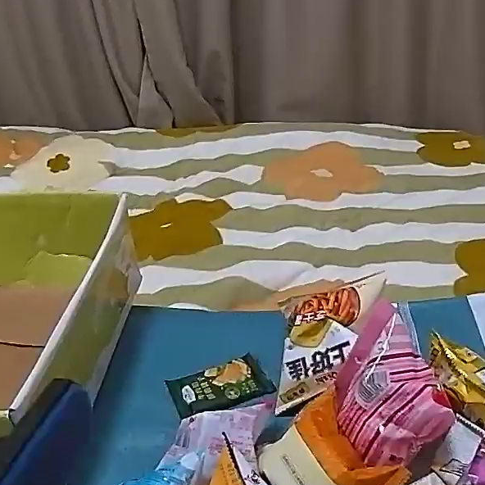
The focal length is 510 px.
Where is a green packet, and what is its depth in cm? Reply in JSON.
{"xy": [236, 380], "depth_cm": 46.7}
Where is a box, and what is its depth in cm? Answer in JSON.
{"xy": [8, 296], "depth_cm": 55.3}
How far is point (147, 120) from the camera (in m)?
1.469
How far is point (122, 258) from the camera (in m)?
0.504
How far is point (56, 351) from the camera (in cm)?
34.6
